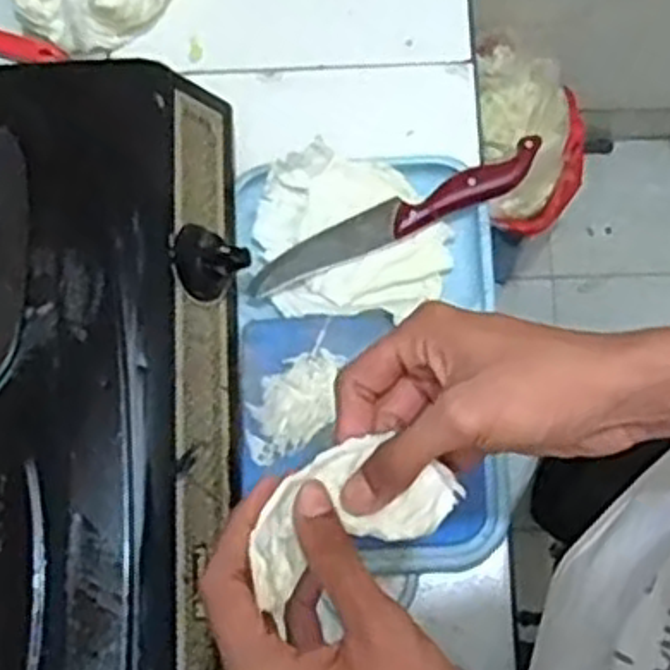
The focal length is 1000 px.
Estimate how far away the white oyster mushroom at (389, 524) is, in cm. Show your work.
Edges: (256, 604), (448, 468)
True size parallel to the image plane ≈ 9.9 cm
Size in pixels = √((448 − 256)² + (604 − 468)²) = 235 px
Depth = focal length × true size ÷ size in pixels = 1000 × 9.9 ÷ 235 = 42.1 cm
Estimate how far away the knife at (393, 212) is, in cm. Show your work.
Edges: (249, 286), (535, 157)
True size parallel to the image plane ≈ 23.5 cm
Size in pixels = √((535 − 249)² + (286 − 157)²) = 314 px
Depth = focal length × true size ÷ size in pixels = 1000 × 23.5 ÷ 314 = 74.8 cm
